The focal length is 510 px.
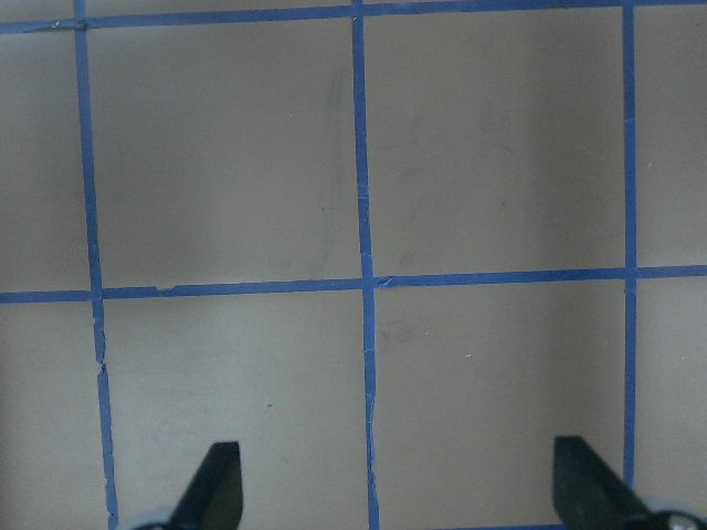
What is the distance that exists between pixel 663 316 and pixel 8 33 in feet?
2.058

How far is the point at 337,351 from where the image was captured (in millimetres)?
464

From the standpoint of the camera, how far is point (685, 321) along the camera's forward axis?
462 mm

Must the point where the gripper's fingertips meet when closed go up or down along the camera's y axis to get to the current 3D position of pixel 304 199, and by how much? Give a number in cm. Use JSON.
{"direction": "up", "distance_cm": 11.7}

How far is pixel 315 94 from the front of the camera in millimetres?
444

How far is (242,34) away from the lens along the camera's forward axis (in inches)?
17.31

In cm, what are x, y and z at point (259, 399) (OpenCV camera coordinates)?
(-8.8, 12.1, 46.8)

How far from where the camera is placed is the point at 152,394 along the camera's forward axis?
0.467 metres

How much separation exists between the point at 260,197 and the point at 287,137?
0.057 m

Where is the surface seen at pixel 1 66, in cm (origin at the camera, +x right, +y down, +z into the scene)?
(-30.6, -17.3, 44.1)

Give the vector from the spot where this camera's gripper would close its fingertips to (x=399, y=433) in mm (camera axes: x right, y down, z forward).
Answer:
(28, 95, 310)

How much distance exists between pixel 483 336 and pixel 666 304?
0.549 ft

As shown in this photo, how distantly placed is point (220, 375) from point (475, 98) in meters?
0.334

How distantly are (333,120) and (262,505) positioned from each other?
356mm

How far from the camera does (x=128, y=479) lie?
47.4 centimetres

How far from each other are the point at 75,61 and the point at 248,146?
165mm

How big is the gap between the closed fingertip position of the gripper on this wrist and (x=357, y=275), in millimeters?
302

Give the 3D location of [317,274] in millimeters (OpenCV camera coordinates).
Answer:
(-34, 7, 458)

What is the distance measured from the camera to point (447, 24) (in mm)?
439

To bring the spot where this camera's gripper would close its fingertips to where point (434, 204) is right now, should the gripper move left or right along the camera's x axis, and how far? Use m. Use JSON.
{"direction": "right", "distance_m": 0.058}

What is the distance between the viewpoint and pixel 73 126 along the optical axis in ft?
1.463

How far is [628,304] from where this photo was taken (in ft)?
1.511
